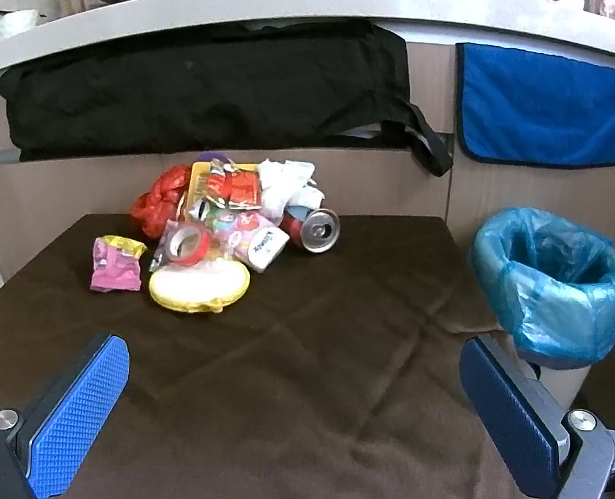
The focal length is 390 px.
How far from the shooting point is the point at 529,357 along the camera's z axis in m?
0.39

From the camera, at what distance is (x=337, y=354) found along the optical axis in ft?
1.07

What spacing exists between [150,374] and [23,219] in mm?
581

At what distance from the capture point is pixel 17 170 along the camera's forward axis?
0.59 m

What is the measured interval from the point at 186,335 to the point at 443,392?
0.751ft

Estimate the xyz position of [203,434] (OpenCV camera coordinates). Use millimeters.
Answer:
(-72, 133, 251)

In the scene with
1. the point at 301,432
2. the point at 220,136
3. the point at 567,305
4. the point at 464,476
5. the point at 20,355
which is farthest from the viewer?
the point at 220,136

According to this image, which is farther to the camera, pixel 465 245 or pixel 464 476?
pixel 465 245

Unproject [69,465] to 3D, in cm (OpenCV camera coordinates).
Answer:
(-5.4, 5.2, 6.9)

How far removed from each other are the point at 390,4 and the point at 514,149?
270 millimetres

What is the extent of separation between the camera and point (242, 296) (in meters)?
0.40

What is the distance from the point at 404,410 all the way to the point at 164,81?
501 mm

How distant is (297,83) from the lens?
19.38 inches

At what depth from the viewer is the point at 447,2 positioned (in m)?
0.41

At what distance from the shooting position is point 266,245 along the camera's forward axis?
438 millimetres

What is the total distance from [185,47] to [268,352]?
0.42 m

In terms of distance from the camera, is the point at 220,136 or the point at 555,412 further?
the point at 220,136

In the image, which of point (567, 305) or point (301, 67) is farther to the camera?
point (301, 67)

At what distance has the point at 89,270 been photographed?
442 mm

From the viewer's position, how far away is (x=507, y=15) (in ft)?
1.32

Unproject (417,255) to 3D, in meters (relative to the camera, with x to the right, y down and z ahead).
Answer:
(0.135, 0.009, 0.472)

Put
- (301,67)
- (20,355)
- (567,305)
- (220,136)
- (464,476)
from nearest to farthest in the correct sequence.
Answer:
(464,476)
(20,355)
(567,305)
(301,67)
(220,136)

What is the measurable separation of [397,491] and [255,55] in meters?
0.51
